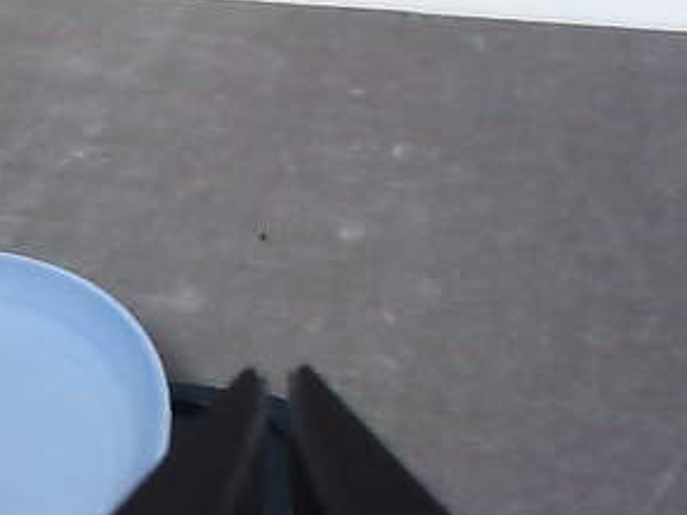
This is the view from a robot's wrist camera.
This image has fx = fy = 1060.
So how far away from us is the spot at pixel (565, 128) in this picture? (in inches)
About 23.3 inches
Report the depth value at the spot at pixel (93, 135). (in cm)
About 56.3 centimetres
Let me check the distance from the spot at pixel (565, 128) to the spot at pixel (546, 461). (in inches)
About 10.0 inches
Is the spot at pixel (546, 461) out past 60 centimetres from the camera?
No
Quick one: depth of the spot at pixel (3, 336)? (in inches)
About 15.9 inches
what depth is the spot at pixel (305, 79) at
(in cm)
About 63.1 centimetres
